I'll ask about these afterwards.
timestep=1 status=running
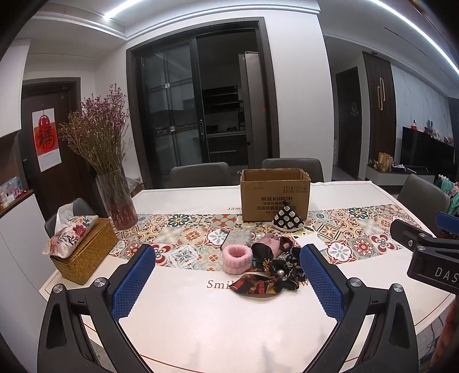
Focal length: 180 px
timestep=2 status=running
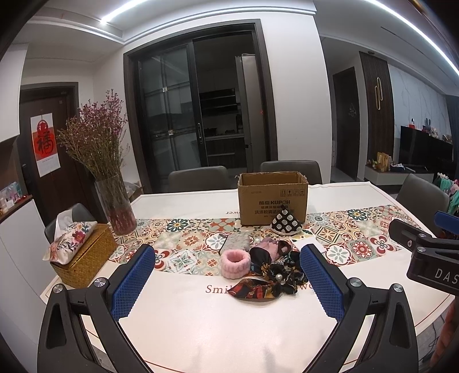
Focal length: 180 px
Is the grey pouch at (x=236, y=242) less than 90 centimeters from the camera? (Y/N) Y
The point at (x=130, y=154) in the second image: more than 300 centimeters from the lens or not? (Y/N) N
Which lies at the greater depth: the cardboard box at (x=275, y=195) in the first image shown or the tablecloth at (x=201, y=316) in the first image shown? The cardboard box
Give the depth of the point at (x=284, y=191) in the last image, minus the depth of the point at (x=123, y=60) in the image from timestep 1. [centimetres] -77.7 centimeters
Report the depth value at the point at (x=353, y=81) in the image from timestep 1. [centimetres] ~203.5 centimeters
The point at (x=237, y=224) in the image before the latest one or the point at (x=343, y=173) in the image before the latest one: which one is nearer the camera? The point at (x=237, y=224) in the image before the latest one
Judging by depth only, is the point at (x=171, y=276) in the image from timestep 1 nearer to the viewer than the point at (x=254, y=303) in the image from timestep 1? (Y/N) N
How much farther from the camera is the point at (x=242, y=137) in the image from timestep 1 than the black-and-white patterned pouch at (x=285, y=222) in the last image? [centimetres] 292.9 centimeters
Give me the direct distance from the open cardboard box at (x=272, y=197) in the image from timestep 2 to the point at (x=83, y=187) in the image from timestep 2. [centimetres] ~208.7 centimeters
